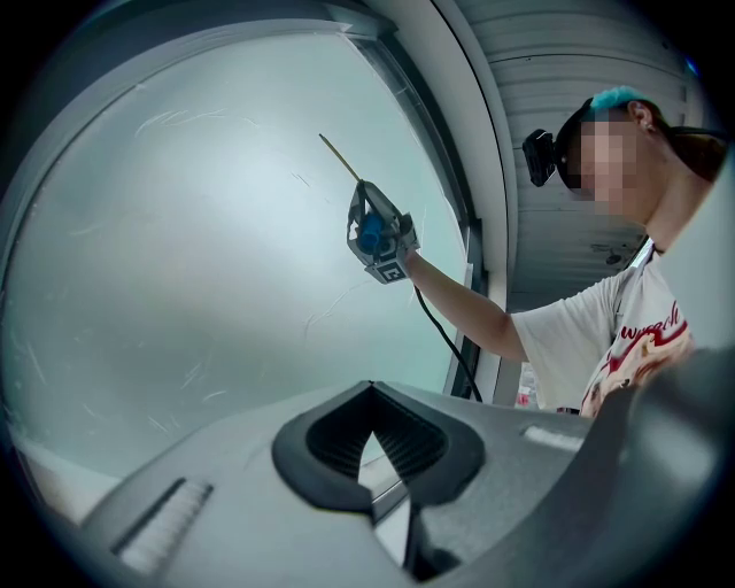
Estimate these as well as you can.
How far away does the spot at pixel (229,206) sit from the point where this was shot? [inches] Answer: 7.0 in
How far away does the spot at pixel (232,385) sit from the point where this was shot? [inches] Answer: 7.5 in
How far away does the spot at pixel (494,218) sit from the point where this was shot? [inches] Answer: 54.2 in
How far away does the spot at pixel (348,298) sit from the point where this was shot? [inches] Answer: 14.0 in
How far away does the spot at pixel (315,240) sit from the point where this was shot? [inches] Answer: 11.3 in
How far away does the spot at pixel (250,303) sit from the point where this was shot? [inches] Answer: 8.4 in
